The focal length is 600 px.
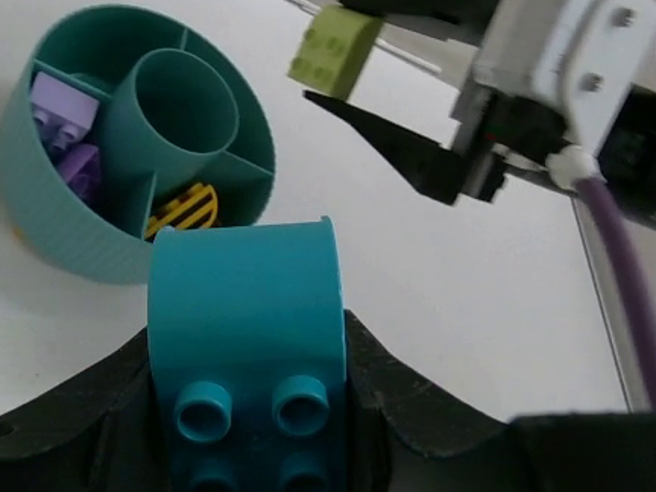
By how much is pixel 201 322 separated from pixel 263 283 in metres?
0.012

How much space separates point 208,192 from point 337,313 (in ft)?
0.799

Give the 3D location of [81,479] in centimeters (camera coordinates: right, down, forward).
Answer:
(-2.7, 2.6, 6.3)

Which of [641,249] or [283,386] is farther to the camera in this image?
[641,249]

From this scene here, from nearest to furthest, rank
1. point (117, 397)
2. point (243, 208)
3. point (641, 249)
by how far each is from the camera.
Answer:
point (117, 397), point (243, 208), point (641, 249)

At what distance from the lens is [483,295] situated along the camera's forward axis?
0.651 meters

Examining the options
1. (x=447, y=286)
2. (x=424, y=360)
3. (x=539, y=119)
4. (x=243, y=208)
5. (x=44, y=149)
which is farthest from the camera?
(x=447, y=286)

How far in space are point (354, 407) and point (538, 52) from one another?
13.1cm

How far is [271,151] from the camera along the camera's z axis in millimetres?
369

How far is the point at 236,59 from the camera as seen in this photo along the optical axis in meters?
0.513

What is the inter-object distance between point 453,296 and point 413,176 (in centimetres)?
37.4

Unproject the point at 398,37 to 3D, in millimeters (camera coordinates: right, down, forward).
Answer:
(82, -246, 712)

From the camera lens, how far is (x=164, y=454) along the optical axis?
10.4 centimetres

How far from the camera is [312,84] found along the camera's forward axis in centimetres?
31.4

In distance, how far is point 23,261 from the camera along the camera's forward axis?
13.18 inches

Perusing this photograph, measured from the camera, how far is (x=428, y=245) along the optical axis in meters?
0.613

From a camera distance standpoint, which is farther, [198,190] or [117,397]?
[198,190]

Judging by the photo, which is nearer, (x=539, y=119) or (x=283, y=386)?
(x=283, y=386)

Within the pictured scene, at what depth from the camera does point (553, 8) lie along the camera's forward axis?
177 millimetres

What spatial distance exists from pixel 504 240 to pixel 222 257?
0.660m

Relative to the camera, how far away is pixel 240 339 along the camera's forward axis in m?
0.098

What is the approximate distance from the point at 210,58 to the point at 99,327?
0.180 metres

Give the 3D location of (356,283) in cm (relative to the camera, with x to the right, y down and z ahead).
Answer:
(2.4, 3.3, 52.1)
